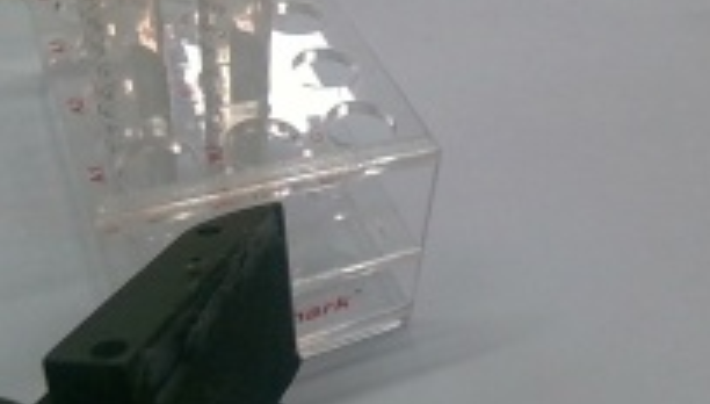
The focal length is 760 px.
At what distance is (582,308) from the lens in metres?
0.244

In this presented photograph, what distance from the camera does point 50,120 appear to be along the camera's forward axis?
0.293m

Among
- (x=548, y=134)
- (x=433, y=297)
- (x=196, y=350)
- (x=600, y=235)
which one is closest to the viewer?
(x=196, y=350)

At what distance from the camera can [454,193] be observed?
0.915 feet

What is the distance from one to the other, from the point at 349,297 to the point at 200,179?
0.062 meters

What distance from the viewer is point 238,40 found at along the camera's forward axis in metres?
0.183

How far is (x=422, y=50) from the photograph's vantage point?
341mm

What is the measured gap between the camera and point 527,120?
0.311m

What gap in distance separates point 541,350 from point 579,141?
0.359ft

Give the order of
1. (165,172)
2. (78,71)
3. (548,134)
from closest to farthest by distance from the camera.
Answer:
(165,172) → (78,71) → (548,134)

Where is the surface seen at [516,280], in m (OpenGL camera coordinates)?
(0.055, -0.027, -0.251)

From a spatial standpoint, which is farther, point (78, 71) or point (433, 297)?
point (433, 297)

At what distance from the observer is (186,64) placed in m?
0.203

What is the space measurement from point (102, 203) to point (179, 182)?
0.016 meters

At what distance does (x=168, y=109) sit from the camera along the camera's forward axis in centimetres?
18.7

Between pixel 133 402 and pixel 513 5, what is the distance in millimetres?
343

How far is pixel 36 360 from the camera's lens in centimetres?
22.4

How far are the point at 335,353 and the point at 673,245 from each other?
13.2cm

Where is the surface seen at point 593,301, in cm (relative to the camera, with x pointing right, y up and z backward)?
(8.1, -3.4, -24.6)

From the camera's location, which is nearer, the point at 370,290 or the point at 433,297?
the point at 370,290

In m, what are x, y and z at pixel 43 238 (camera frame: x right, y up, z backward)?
(-0.093, -0.012, -0.254)

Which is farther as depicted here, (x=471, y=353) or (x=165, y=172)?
(x=471, y=353)
